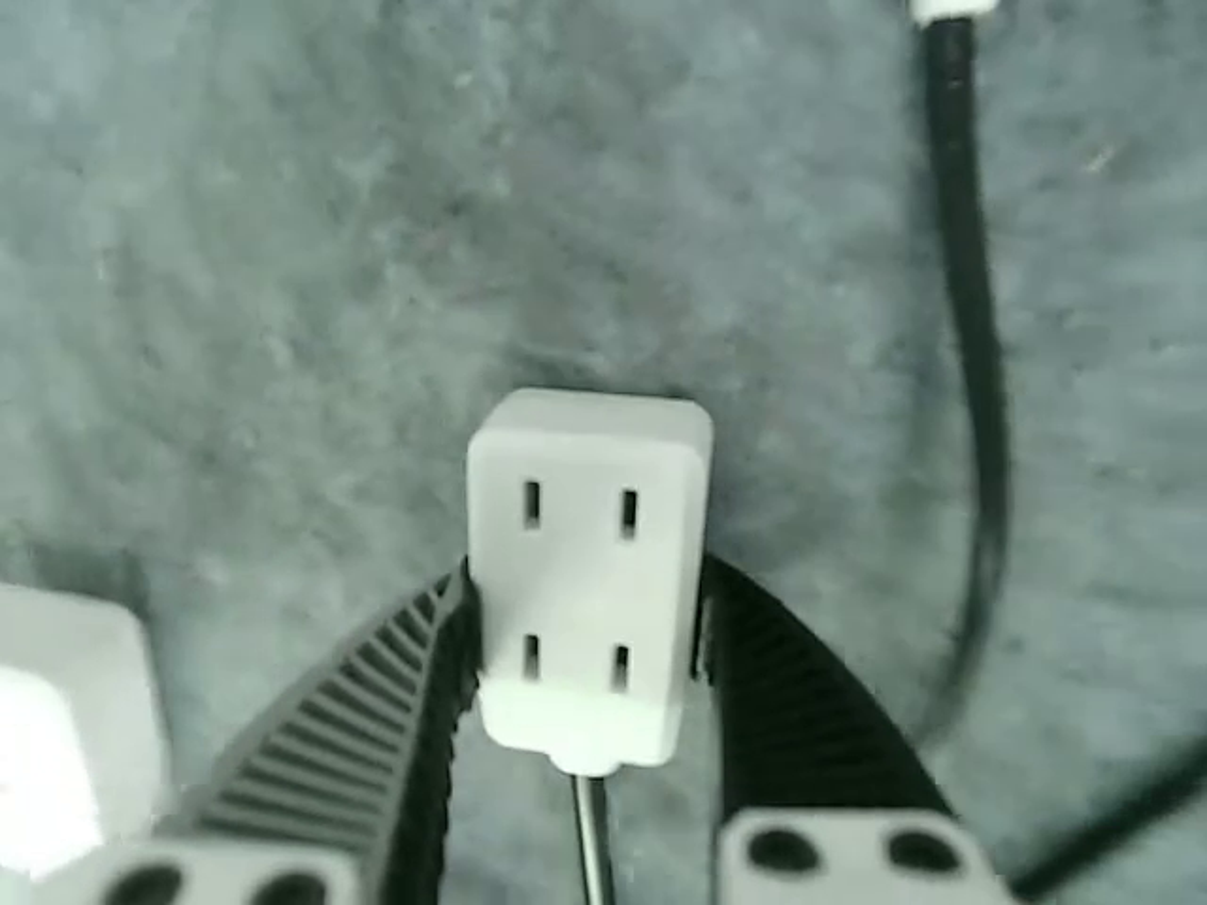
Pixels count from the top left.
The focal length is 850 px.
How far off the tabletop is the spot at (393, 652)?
3.3 centimeters
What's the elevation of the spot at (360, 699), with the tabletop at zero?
4.1 centimeters
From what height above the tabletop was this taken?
11.9 centimeters
